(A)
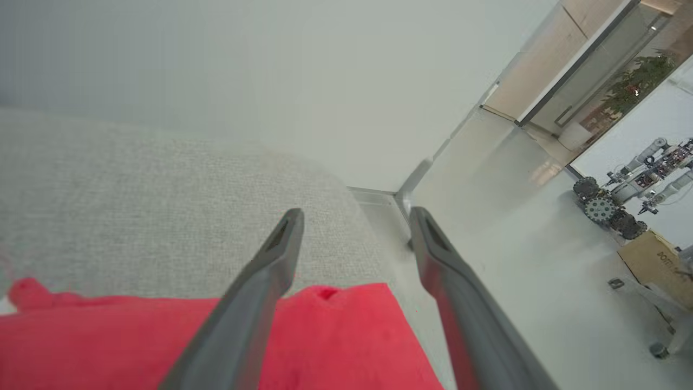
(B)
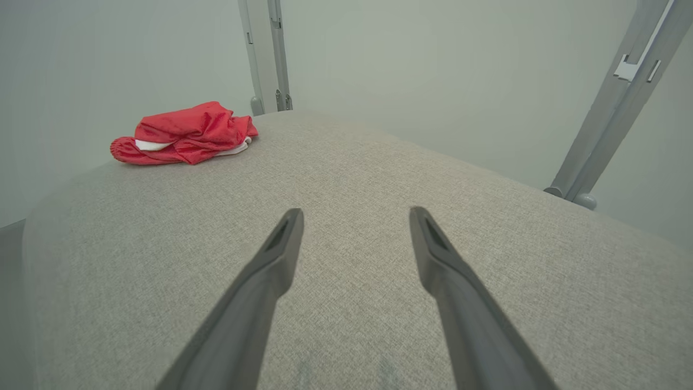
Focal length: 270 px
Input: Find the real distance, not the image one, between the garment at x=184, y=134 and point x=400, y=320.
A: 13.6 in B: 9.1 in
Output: A: 13.6 in
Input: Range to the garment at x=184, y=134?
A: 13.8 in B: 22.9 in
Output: A: 13.8 in
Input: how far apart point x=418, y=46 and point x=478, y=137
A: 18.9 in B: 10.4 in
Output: B: 10.4 in
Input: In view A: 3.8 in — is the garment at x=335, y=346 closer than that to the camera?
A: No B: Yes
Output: A: No
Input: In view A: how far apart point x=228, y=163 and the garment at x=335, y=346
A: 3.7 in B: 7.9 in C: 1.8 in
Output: B: 7.9 in
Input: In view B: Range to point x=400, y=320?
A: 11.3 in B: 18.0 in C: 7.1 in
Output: C: 7.1 in
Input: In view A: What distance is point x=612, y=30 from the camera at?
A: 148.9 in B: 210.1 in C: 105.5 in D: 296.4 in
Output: C: 105.5 in
